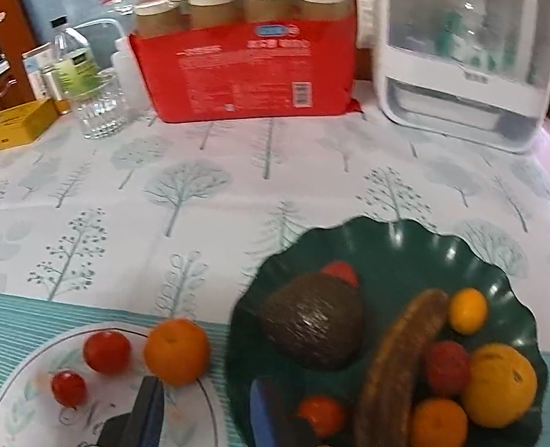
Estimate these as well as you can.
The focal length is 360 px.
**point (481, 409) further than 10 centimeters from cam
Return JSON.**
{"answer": true}

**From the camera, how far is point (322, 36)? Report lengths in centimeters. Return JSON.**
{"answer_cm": 40.2}

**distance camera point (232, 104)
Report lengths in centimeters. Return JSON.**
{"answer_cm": 47.9}

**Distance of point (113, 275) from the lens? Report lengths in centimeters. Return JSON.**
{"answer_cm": 30.1}

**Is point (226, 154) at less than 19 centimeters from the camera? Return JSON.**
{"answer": false}

